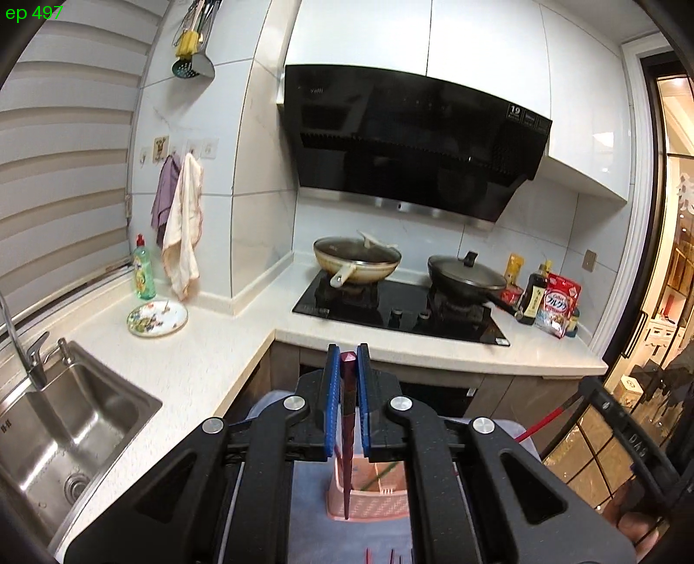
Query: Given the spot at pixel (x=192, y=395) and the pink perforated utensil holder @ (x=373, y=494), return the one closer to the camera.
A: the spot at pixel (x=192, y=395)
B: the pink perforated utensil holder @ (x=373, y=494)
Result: B
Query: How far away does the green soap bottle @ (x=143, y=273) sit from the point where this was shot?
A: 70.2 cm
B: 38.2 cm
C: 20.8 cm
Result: A
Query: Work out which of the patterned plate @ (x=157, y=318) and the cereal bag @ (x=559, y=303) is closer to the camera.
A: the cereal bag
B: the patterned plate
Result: B
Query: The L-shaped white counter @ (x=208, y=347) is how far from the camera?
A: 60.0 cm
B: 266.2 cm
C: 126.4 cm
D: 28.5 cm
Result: A
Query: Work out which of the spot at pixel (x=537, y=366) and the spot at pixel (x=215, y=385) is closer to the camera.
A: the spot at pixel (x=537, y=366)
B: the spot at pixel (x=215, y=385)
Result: B
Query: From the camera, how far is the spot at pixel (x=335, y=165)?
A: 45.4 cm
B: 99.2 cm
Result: B
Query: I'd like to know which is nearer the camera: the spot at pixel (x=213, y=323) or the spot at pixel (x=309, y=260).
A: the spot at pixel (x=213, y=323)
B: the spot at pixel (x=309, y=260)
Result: A
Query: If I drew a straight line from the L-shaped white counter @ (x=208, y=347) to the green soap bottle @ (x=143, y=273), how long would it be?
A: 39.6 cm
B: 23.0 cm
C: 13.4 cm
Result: A
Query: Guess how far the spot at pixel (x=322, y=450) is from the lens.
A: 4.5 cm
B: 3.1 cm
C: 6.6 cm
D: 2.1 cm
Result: C
